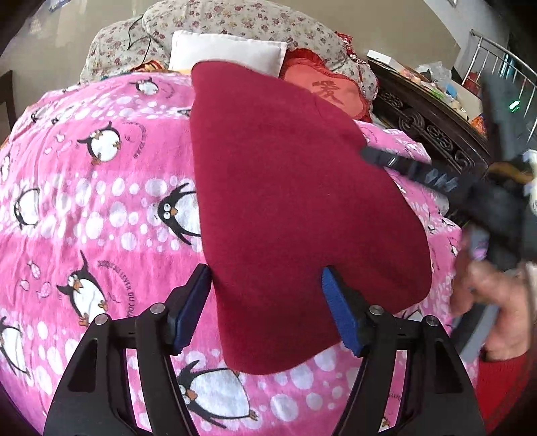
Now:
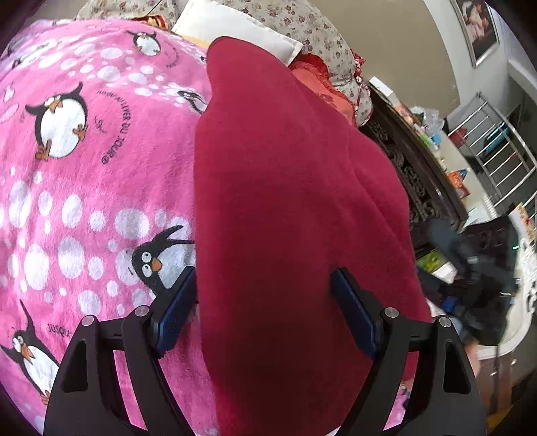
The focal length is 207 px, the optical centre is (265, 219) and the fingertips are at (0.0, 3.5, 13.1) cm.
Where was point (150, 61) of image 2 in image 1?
[153, 97]
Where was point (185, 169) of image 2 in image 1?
[186, 151]
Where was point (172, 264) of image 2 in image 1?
[184, 210]
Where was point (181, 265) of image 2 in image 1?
[191, 210]
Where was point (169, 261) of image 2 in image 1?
[183, 208]
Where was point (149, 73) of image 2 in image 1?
[154, 106]
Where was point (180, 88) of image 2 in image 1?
[179, 108]
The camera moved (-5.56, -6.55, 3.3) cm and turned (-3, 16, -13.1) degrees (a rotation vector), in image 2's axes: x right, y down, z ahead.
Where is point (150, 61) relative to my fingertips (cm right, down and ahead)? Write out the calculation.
Match in image 1: (153, 97)
Lens distortion: too large to triangulate
Estimated depth ≈ 13.5 cm
Right of the camera ≈ -11.4 cm
Down from the camera ≈ -15.6 cm
Offset = (right, down, depth) - fingertips = (-11.4, -15.6, 13.5) - (0.0, 3.5, 13.1) = (-11.4, -19.1, 0.4) cm
Would the fingertips close on that exact spot? no
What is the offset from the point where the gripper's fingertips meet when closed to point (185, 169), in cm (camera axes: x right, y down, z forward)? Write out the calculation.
Match in image 1: (186, 151)
Lens distortion: too large to triangulate
Estimated depth ≈ 12.1 cm
Right of the camera ≈ -5.0 cm
Down from the camera ≈ -3.1 cm
Offset = (right, down, depth) - fingertips = (-5.0, -3.1, 12.1) - (0.0, 3.5, 13.1) = (-5.0, -6.6, -1.0) cm
Would the fingertips close on that exact spot? no
